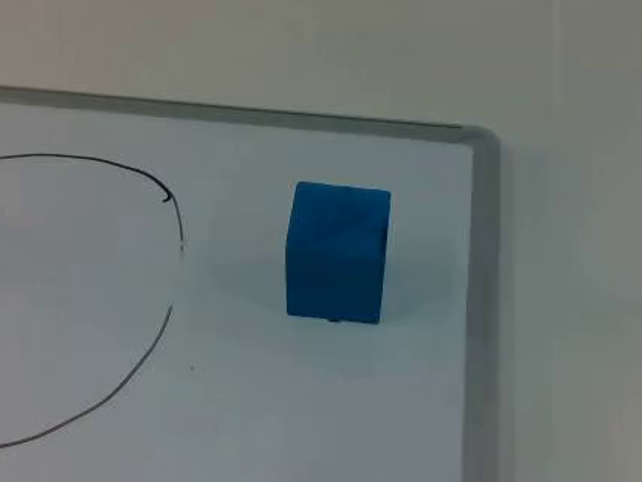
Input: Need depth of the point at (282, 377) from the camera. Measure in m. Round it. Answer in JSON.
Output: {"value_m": 0.45}
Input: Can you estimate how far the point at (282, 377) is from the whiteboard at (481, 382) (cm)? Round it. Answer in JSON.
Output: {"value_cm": 10}
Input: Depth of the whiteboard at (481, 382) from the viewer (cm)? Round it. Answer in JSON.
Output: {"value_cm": 45}
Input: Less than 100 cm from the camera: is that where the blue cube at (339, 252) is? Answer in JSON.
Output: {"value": true}
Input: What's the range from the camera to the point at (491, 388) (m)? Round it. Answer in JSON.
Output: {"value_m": 0.45}
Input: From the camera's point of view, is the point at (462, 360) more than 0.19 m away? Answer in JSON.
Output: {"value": true}
